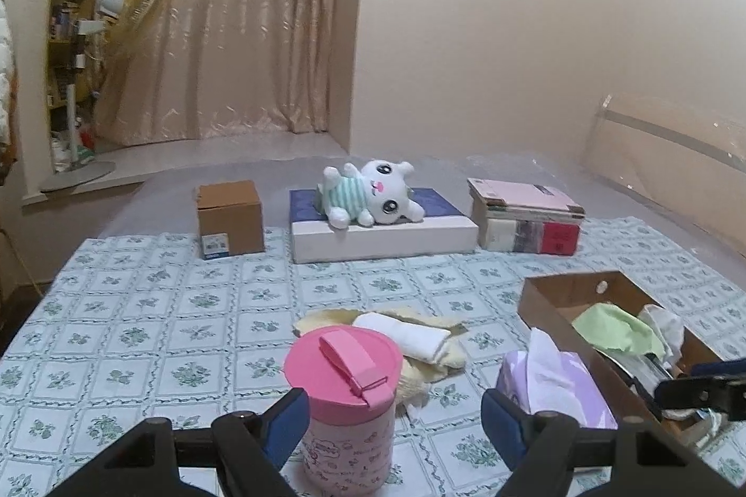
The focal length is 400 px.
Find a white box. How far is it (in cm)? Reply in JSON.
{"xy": [447, 231], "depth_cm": 74.1}
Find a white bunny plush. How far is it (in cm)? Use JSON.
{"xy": [373, 195], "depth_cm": 68.8}
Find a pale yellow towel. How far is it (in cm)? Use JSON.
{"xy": [414, 385], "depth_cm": 41.1}
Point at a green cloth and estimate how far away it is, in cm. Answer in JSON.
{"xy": [605, 326], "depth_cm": 46.5}
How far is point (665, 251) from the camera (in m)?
0.939
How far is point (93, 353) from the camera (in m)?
0.423
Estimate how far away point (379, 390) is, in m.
0.267
